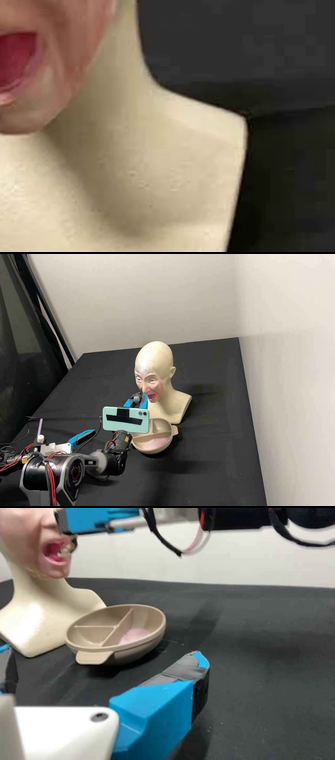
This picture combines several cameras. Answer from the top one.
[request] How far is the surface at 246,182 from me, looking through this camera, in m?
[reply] 0.435 metres, roughly.
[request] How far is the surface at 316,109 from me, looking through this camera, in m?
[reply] 0.518 metres, roughly.
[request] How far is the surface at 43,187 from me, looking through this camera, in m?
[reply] 0.350 metres, roughly.
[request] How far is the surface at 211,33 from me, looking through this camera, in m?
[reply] 0.692 metres, roughly.
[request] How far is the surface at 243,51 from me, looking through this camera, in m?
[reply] 0.636 metres, roughly.
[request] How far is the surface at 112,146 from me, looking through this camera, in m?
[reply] 0.341 metres, roughly.
